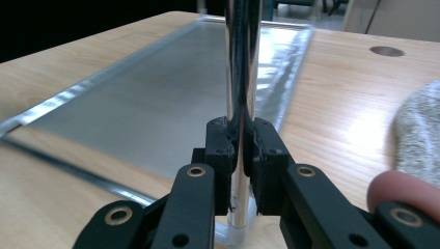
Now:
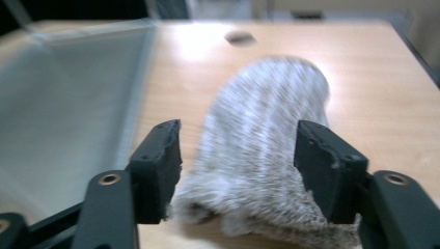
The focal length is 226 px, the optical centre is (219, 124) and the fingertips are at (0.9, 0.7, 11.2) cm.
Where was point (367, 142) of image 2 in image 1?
out of view
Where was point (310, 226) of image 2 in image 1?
out of view
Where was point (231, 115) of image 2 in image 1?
out of view
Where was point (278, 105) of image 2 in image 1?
out of view
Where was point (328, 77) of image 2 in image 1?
out of view
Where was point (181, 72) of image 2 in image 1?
[331, 70]
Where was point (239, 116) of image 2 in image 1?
out of view
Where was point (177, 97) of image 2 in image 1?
[330, 91]
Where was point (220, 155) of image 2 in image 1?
out of view
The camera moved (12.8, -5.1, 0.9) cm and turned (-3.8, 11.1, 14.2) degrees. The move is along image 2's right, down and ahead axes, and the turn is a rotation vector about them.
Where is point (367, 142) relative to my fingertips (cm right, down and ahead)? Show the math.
Match in image 1: out of view, so can't triangulate
Depth by eye ≈ 20.4 cm
Right of the camera ≈ 13.5 cm
Down from the camera ≈ 1.7 cm
From the fingertips = (right, down, depth) − fingertips = (13.5, 1.7, 20.4) − (0.9, 0.7, 11.2) = (12.6, 1.0, 9.2) cm
Between the fingers? no
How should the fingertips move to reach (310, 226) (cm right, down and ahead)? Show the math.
Match in image 1: out of view, so can't triangulate
Depth by eye ≈ 11.4 cm
Right of the camera = (x − centre x) × depth / focal length = (310 − 219) × 11.4 / 226 = 4.6 cm
Down from the camera = (y − centre y) × depth / focal length = (226 − 124) × 11.4 / 226 = 5.1 cm
From the fingertips = (right, down, depth) − fingertips = (4.6, 5.1, 11.4) − (0.9, 0.7, 11.2) = (3.7, 4.4, 0.2) cm
Between the fingers? no
